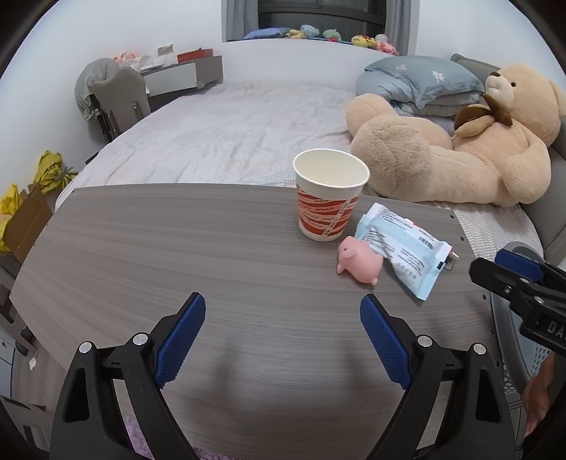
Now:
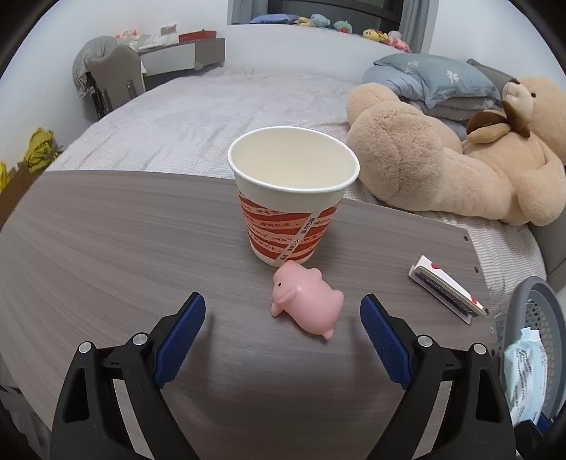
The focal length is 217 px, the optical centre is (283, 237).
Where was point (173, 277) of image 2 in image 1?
[248, 255]
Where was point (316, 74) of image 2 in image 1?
[312, 85]
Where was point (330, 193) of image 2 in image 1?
[354, 188]
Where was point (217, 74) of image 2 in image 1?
[218, 91]
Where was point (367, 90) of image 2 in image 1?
[362, 101]
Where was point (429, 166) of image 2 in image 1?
[419, 165]
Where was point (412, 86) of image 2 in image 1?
[402, 89]
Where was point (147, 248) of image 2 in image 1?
[220, 238]
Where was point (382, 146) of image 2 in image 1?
[381, 152]
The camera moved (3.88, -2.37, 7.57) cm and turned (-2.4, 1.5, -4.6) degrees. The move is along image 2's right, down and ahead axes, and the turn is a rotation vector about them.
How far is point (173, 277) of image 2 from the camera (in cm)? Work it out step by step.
Match in image 1: (248, 255)
Lens distortion: too large to triangulate
Depth ≈ 14.3 cm
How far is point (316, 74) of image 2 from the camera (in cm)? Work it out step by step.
Match in image 1: (312, 85)
Lens distortion: too large to triangulate
Depth ≈ 122.4 cm
